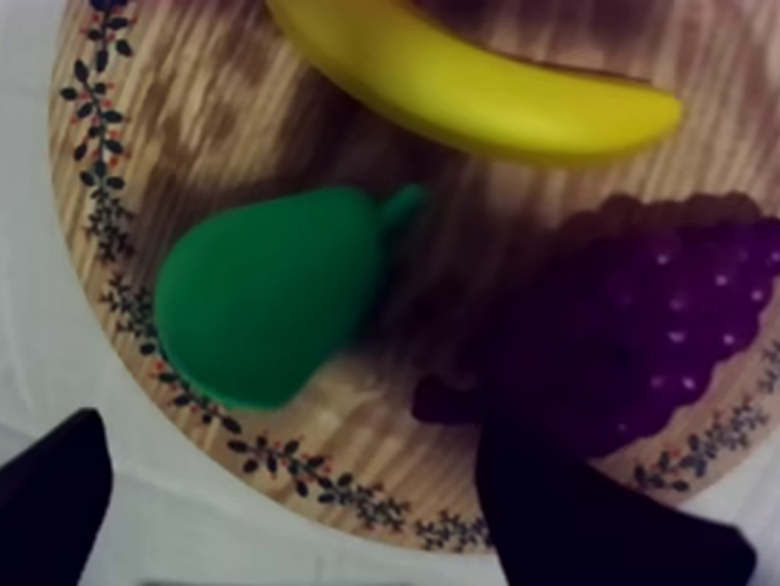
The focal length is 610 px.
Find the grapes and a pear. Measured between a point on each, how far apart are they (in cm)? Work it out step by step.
Grapes: at (665, 312), depth ≈ 14.4 cm
Pear: at (268, 296), depth ≈ 17.0 cm
Offset in the image plane ≈ 10.8 cm
Depth offset = 17.0 − 14.4 = 2.6 cm
Total distance = √(offset in the image plane² + depth offset²) = √(10.8² + 2.6²) = 11.1 cm
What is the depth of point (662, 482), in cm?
19.8
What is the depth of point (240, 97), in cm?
20.1
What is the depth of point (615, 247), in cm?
15.5
